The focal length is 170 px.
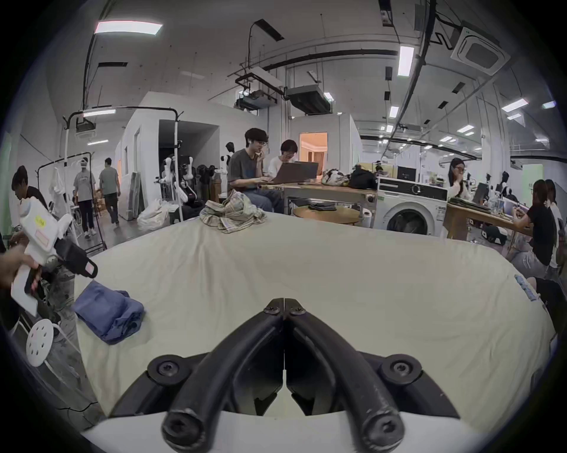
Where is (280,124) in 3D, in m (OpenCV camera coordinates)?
(-0.087, -3.730, 5.425)

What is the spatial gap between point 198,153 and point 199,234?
17.425ft

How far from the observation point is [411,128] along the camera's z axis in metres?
5.275

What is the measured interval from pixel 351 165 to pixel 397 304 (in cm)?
644.7

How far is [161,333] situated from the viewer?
0.230 meters

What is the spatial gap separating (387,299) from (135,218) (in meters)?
4.771

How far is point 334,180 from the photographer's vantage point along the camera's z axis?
1358 millimetres

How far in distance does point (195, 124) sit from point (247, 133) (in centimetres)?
347.5

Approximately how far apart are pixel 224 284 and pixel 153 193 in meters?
3.968

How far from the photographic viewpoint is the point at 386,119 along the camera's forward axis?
216.38 inches

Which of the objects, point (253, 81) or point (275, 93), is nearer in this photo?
point (253, 81)

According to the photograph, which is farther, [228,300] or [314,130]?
[314,130]

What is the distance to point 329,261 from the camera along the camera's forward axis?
0.522m

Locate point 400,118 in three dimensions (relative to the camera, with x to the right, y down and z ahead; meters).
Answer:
(4.870, -4.533, 4.898)

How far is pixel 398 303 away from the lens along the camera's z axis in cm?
30.9

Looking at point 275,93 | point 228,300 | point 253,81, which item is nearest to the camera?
point 228,300

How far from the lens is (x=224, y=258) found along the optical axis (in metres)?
0.525

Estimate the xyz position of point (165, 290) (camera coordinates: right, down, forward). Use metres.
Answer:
(-0.308, 0.167, 0.348)

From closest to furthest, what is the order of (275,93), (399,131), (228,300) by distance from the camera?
(228,300), (275,93), (399,131)

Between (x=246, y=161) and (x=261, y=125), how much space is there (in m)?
5.056

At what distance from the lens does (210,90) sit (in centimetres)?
381.7

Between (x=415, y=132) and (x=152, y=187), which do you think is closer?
(x=152, y=187)

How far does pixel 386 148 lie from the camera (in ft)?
19.870
